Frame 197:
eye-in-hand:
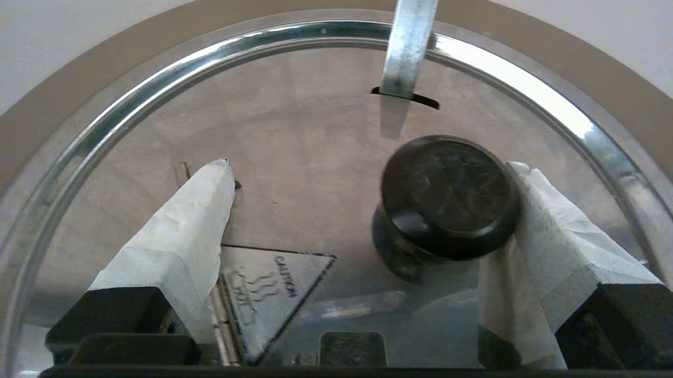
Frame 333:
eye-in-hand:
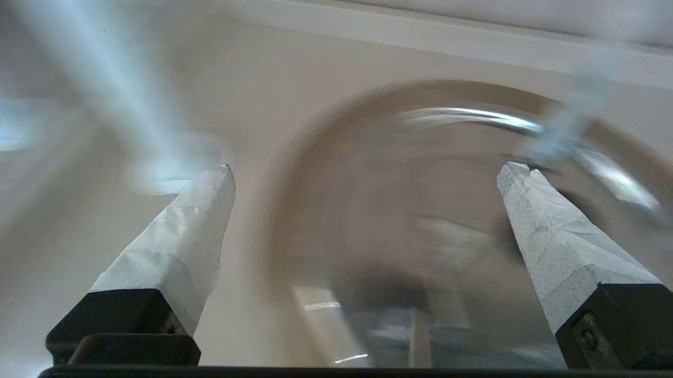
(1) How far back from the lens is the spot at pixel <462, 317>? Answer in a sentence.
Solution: It's 20.0 cm away.
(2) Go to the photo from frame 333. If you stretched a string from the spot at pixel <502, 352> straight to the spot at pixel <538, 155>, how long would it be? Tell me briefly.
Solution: Estimated: 16.1 cm.
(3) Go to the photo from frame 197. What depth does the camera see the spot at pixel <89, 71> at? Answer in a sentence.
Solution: I'd say 15.1 cm.
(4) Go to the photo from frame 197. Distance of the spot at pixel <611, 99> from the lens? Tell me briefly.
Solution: Roughly 15.8 cm.
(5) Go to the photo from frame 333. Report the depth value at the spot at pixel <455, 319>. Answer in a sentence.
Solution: It's about 20.0 cm away.
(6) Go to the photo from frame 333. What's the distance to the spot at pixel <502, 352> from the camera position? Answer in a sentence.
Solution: It's roughly 19.1 cm from the lens.
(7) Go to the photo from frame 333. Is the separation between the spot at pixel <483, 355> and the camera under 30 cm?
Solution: yes
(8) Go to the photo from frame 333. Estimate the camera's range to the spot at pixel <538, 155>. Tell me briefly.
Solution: About 27.3 cm from the camera.
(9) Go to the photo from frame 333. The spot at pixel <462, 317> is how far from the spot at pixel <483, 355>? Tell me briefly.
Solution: About 2.2 cm, straight-line.
